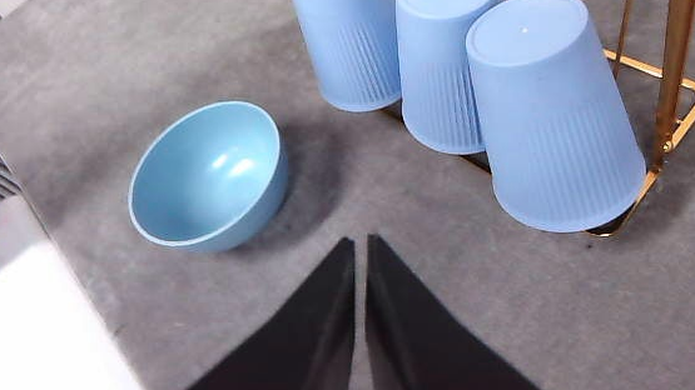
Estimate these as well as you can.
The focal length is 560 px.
Depth of the cupboard from the viewer?
(A) 68.0 centimeters (B) 25.0 centimeters (C) 15.2 centimeters (D) 41.3 centimeters

B

To grasp the blue bowl, what opening width is needed?
(A) 5.5 centimeters (B) 8.1 centimeters (C) 11.9 centimeters

C

The blue bowl at (208, 176) from the cupboard at (680, 13), distance?
(A) 16.2 centimeters (B) 34.3 centimeters

B

please estimate depth for the blue bowl
(A) 45.2 centimeters (B) 22.9 centimeters (C) 89.2 centimeters (D) 176.1 centimeters

A

